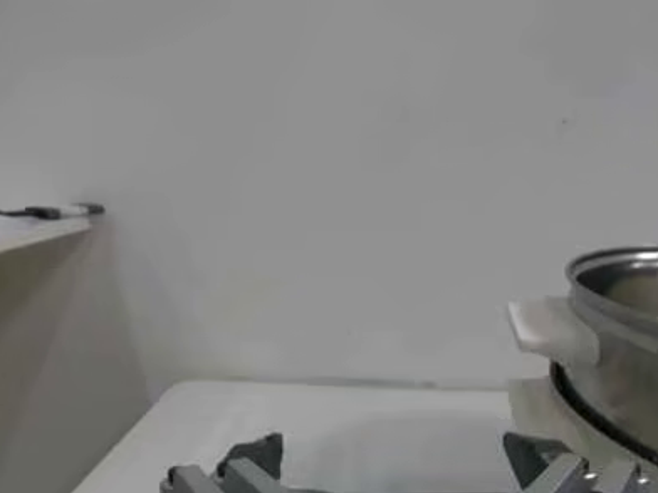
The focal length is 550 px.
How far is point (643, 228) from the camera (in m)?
0.627
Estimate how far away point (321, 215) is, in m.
0.658
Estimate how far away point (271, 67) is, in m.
0.611
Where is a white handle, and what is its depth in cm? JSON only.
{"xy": [553, 334], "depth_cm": 32.2}
